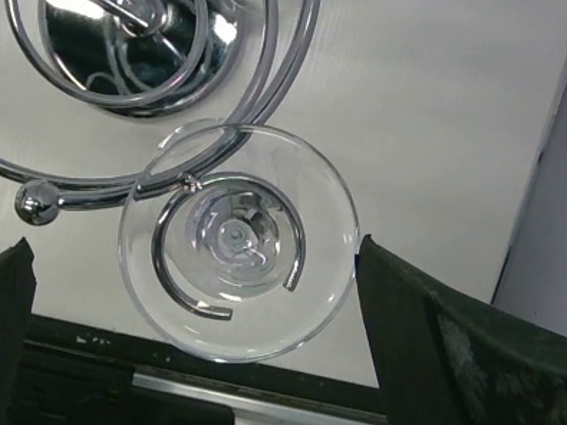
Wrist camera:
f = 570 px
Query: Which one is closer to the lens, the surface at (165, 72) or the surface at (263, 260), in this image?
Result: surface at (263, 260)
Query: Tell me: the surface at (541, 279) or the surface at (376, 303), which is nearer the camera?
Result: surface at (376, 303)
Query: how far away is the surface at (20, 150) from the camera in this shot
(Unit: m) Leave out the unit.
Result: 0.396
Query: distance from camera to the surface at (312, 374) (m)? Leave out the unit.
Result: 0.460
